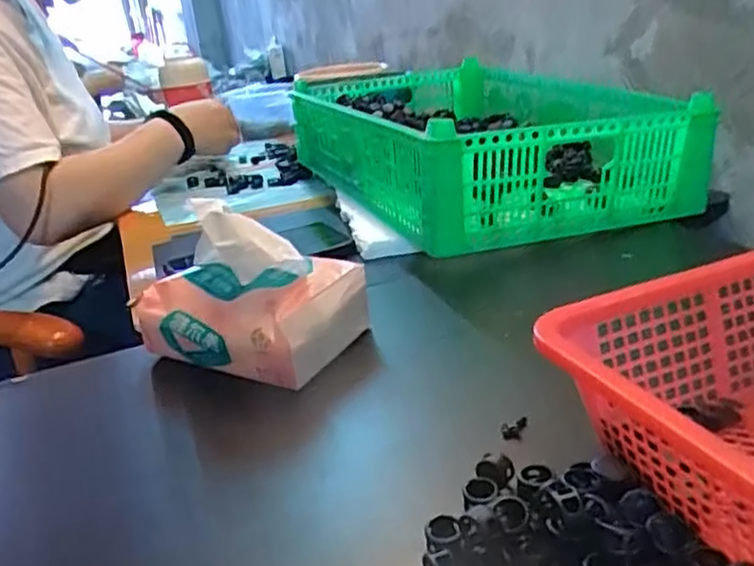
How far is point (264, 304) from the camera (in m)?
0.42
